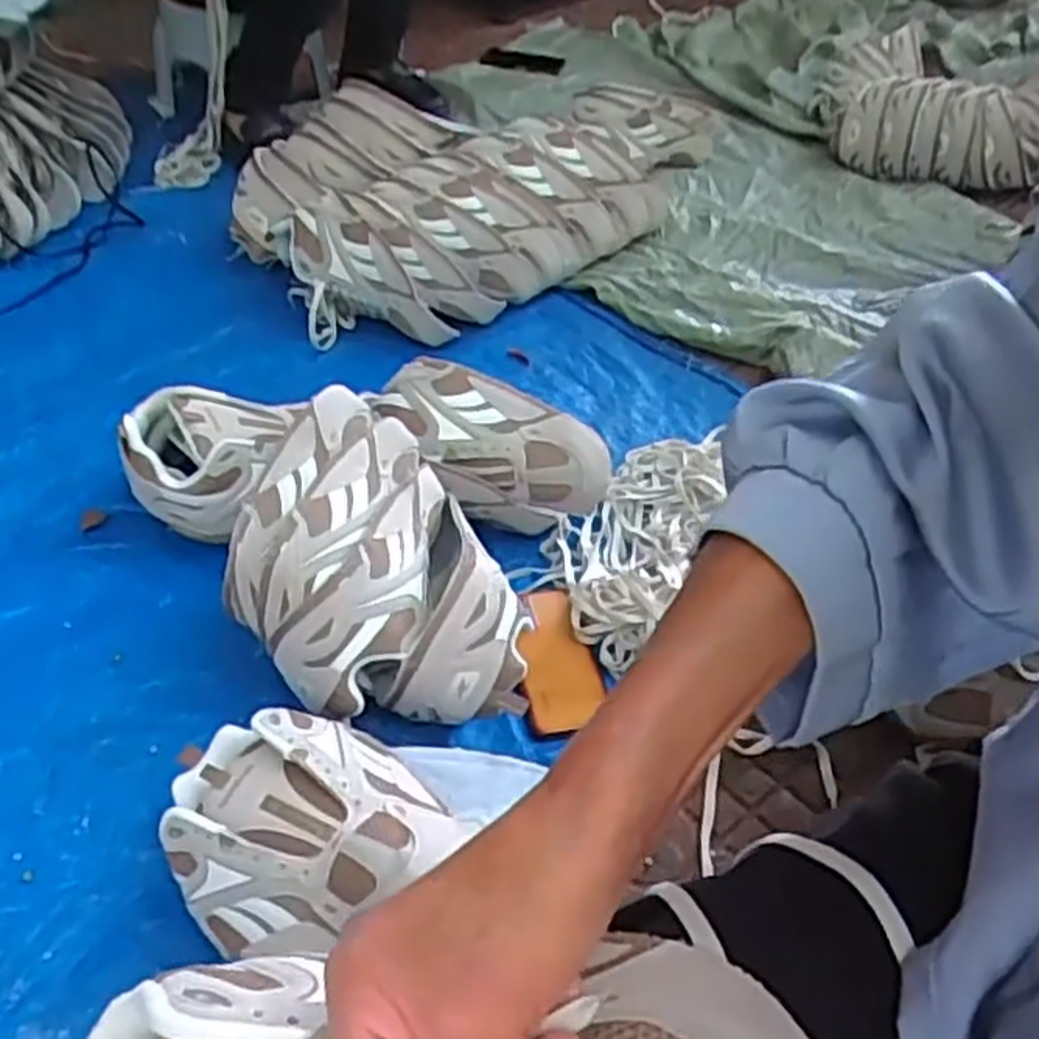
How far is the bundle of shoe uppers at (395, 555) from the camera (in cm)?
83.5
